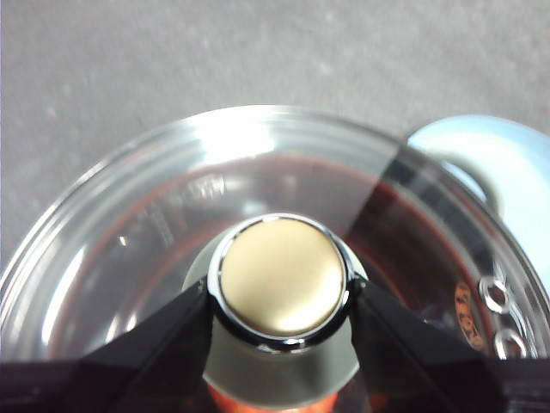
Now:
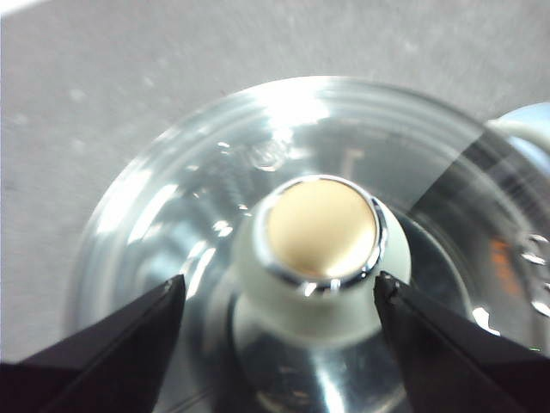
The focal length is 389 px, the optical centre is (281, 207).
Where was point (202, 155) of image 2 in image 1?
[131, 197]
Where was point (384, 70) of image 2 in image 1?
[304, 92]
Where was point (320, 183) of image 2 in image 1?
[278, 228]
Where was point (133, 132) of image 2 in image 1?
[38, 170]
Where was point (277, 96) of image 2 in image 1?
[208, 128]
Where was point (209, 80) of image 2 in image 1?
[123, 107]
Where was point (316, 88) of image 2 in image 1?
[249, 117]
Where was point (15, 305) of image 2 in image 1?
out of view
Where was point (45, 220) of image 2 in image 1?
out of view
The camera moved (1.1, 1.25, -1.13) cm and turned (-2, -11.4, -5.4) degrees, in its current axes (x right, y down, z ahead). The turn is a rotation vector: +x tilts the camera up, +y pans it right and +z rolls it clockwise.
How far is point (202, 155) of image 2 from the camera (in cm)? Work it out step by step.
Same point in image 1: (131, 197)
Lens distortion: small
Corrected for the turn = (131, 197) rotated by (2, 11.4, 5.4) degrees = (216, 174)
Shift in y = 174 - 155 = 19 px
Pixels from centre = 174 - 207 = -33 px
Depth = (focal length * move down - pixels from centre * move ahead) / shift = (389 * 1.25 - (-33) * (-1.13)) / 19 = (486.25 - 37.29) / 19 = 448.96 / 19 = 23.6 cm
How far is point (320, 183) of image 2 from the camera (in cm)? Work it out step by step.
Same point in image 1: (278, 228)
Lens distortion: small
Corrected for the turn = (278, 228) rotated by (2, 11.4, 5.4) degrees = (355, 218)
Shift in x = 355 - 320 = 35 px
Pixels from centre = 355 - 281 = 74 px
Depth = (focal length * move right - pixels from centre * move ahead) / shift = (389 * 1.1 - 74 * (-1.13)) / 35 = (427.9 - (-83.62)) / 35 = 511.52 / 35 = 14.6 cm
